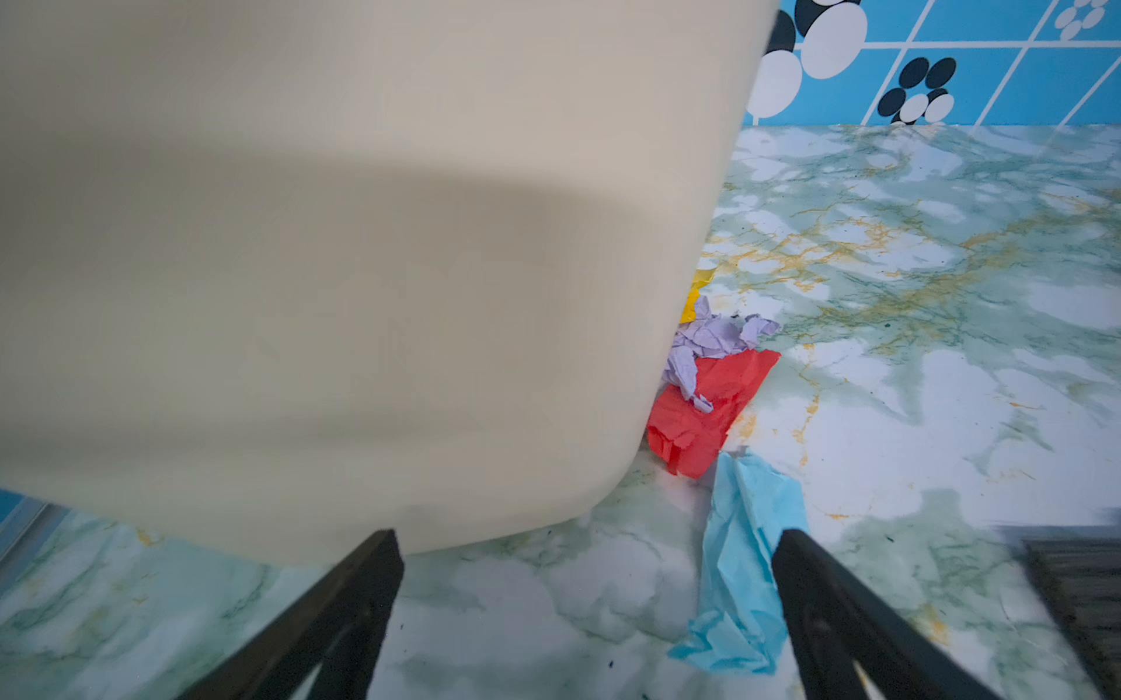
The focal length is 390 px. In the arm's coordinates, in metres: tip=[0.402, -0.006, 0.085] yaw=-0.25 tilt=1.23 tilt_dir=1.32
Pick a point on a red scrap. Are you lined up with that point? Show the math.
Red scrap: pixel (710, 412)
Spot straight below the gripper: (583, 615)
Offset right in the image ≈ 0.063 m
Offset up in the image ≈ 0.075 m
Image right, in the arm's axes = (cos(yaw), sin(yaw)) = (cos(-0.25), sin(-0.25)) = (0.969, -0.247)
Image up, in the arm's axes = (-sin(yaw), cos(yaw)) = (0.247, 0.969)
Move = offset right × image right + offset up × image up = 0.063 × (0.969, -0.247) + 0.075 × (0.247, 0.969) = (0.080, 0.057) m
New position = tip + move = (0.402, -0.006) + (0.080, 0.057) = (0.482, 0.051) m
Length of the move = √(0.080² + 0.057²) = 0.098 m
Lined up (within 0.02 m)? 0.098 ≥ 0.02, so no
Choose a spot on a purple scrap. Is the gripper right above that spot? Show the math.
Purple scrap: pixel (710, 339)
Spot straight below the gripper: (583, 615)
Offset right in the image ≈ 0.070 m
Offset up in the image ≈ 0.113 m
Image right, in the arm's axes = (cos(yaw), sin(yaw)) = (cos(-0.25), sin(-0.25)) = (0.969, -0.247)
Image up, in the arm's axes = (-sin(yaw), cos(yaw)) = (0.247, 0.969)
Move = offset right × image right + offset up × image up = 0.070 × (0.969, -0.247) + 0.113 × (0.247, 0.969) = (0.096, 0.092) m
New position = tip + move = (0.402, -0.006) + (0.096, 0.092) = (0.498, 0.086) m
Length of the move = √(0.096² + 0.092²) = 0.133 m
Lined up (within 0.02 m)? 0.133 ≥ 0.02, so no
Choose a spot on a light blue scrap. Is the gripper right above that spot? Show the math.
Light blue scrap: pixel (745, 546)
Spot straight below the gripper: (583, 615)
Offset right in the image ≈ 0.063 m
Offset up in the image ≈ 0.017 m
Image right, in the arm's axes = (cos(yaw), sin(yaw)) = (cos(-0.25), sin(-0.25)) = (0.969, -0.247)
Image up, in the arm's axes = (-sin(yaw), cos(yaw)) = (0.247, 0.969)
Move = offset right × image right + offset up × image up = 0.063 × (0.969, -0.247) + 0.017 × (0.247, 0.969) = (0.065, 0.001) m
New position = tip + move = (0.402, -0.006) + (0.065, 0.001) = (0.467, -0.005) m
Length of the move = √(0.065² + 0.001²) = 0.065 m
Lined up (within 0.02 m)? 0.065 ≥ 0.02, so no
